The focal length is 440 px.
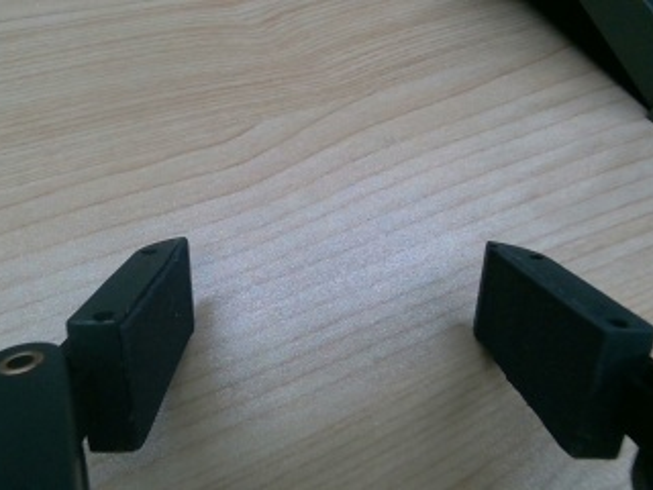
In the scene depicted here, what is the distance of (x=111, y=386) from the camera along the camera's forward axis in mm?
65

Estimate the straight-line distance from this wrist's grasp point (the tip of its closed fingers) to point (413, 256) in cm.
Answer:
2.4

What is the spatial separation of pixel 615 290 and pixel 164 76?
0.149 metres

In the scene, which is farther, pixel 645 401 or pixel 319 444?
pixel 319 444

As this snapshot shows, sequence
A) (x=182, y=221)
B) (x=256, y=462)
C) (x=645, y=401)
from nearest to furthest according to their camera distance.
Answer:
(x=645, y=401), (x=256, y=462), (x=182, y=221)

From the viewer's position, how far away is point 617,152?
14.3 centimetres

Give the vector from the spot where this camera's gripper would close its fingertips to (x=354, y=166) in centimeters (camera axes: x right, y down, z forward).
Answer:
(0.7, -3.1, 2.0)

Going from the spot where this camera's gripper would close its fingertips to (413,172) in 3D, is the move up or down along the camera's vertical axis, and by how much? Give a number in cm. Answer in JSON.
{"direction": "up", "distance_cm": 2.9}

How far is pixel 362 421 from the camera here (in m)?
0.100

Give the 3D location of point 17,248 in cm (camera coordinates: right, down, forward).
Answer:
(-8.3, 0.1, 11.2)

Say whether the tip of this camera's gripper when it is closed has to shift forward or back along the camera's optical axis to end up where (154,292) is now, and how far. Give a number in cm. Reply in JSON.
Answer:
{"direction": "back", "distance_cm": 4.0}

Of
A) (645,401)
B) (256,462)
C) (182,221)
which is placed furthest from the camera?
(182,221)

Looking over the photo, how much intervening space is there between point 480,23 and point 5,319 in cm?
18.3

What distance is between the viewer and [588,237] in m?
0.127

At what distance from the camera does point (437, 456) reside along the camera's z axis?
9.8 cm

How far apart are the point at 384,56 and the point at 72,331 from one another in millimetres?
137

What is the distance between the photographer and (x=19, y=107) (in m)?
0.135

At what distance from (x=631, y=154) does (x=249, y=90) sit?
12.1 cm

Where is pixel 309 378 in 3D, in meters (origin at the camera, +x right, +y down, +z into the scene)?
(-0.004, 0.031, 0.104)

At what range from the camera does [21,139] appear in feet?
0.424

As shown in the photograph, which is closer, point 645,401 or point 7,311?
point 645,401

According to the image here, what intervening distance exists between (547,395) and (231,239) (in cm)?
8.0

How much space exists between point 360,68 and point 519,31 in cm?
6.4

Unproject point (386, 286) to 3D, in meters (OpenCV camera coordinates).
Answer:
(0.015, 0.011, 0.116)

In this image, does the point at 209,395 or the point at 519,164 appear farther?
the point at 519,164

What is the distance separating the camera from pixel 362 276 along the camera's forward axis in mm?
117

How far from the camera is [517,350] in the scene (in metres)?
0.081
